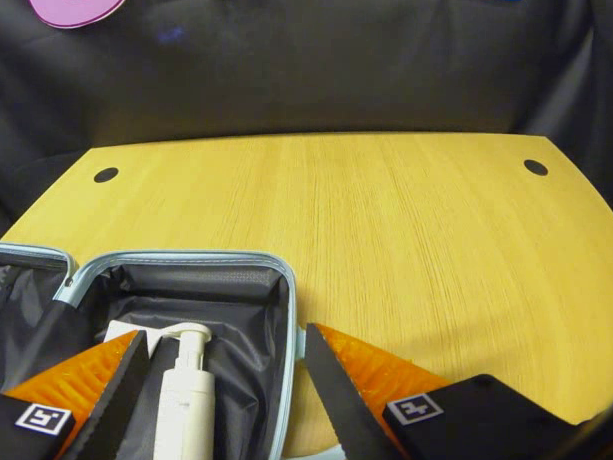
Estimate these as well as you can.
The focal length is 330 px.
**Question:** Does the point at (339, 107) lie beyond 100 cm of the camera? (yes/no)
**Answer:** No.

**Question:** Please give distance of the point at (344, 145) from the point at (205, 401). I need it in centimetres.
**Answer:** distance from the point at (344, 145) to the point at (205, 401) is roughly 53.6 cm

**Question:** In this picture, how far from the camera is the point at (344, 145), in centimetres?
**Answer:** The camera depth at the point at (344, 145) is 60.3 cm.

